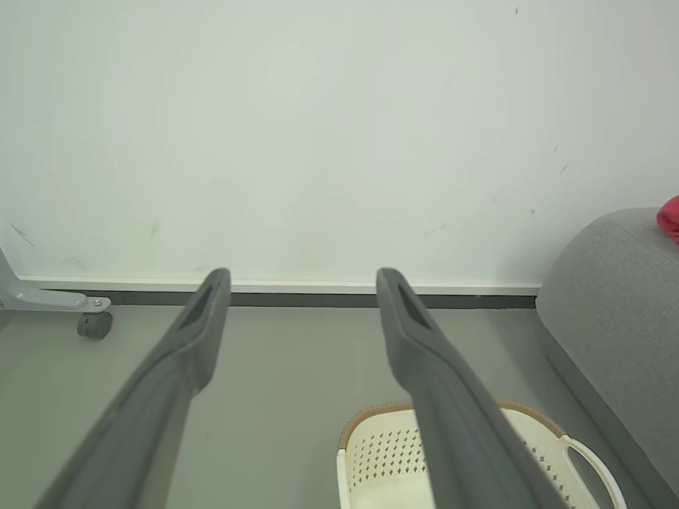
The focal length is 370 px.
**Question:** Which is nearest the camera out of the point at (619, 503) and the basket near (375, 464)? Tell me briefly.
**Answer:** It's the point at (619, 503).

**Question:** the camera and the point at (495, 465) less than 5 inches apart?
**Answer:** Yes

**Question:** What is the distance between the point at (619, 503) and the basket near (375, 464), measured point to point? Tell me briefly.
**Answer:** 11.0 inches or so.

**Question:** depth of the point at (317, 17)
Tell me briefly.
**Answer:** Somewhere near 22.2 inches.

